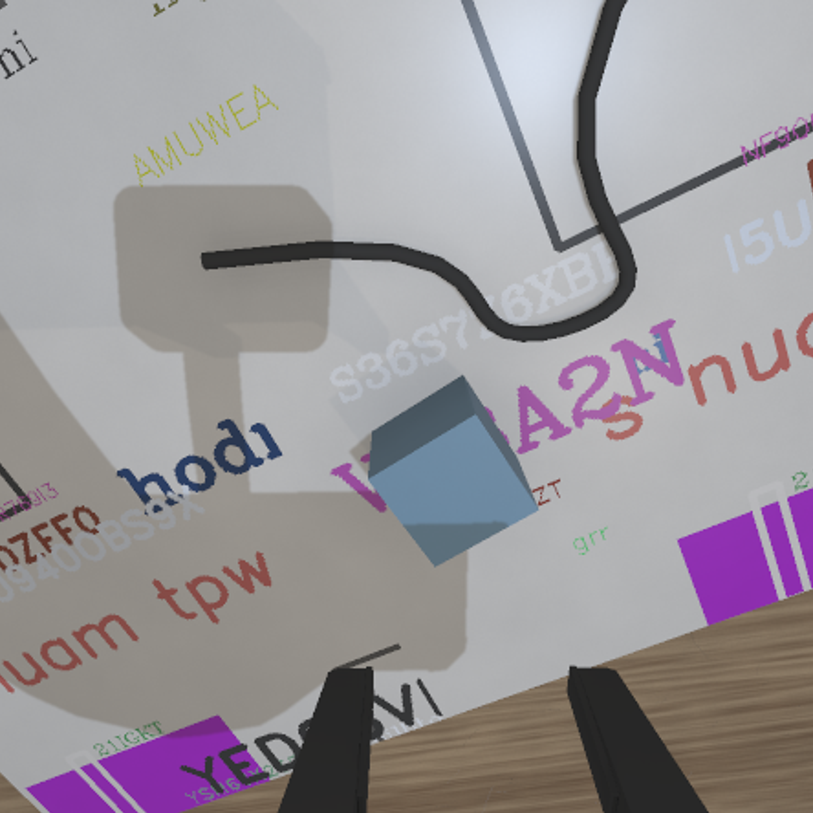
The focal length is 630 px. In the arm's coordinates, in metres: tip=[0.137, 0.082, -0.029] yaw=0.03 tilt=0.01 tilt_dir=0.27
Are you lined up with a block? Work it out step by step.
Block: at (449, 473)
Where the gripper would land: (444, 497)
Offset right in the picture: about 0.001 m
Offset up in the picture: about 0.008 m
Picture right, in the arm's axes = (cos(yaw), sin(yaw)) = (cos(0.03), sin(0.03)) = (1.000, 0.030)
Picture up, in the arm's axes = (-sin(yaw), cos(yaw)) = (-0.030, 1.000)
Move = offset right * picture right + offset up * picture up = 0.001 * (1.000, 0.030) + 0.008 * (-0.030, 1.000) = (0.001, 0.008) m
Target = tip + move = (0.137, 0.082) + (0.001, 0.008) = (0.138, 0.090) m
Distance to move = sqrt(0.001^2 + 0.008^2) = 0.008 m
Lined up (within 0.02 m)? 0.008 < 0.02, so yes
